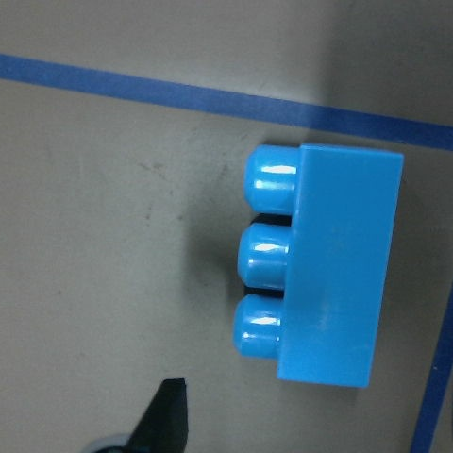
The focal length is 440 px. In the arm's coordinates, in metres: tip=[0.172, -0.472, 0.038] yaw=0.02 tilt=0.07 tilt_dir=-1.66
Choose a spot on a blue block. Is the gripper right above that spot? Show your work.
Blue block: pixel (338, 191)
Where the gripper would land: (320, 360)
Offset right in the picture ≈ 0.007 m
Offset up in the picture ≈ 0.069 m
Picture right, in the arm's axes = (cos(yaw), sin(yaw)) = (cos(0.02), sin(0.02)) = (1.000, 0.020)
Picture up, in the arm's axes = (-sin(yaw), cos(yaw)) = (-0.020, 1.000)
Move = offset right × picture right + offset up × picture up = 0.007 × (1.000, 0.020) + 0.069 × (-0.020, 1.000) = (0.006, 0.069) m
New position = tip + move = (0.172, -0.472) + (0.006, 0.069) = (0.178, -0.403) m
Distance to move = √(0.006² + 0.069²) = 0.069 m
Lined up (within 0.02 m)? 0.069 ≥ 0.02, so no
